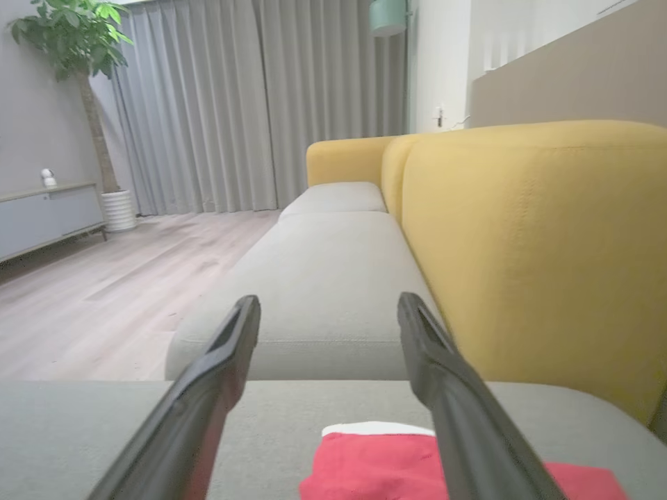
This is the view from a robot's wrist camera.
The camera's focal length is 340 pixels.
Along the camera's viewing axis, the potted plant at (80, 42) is 2.83 m out.
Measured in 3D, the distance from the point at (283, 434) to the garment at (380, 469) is 0.15 m.
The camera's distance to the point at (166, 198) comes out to 3.99 m.
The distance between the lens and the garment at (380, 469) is 0.24 m.
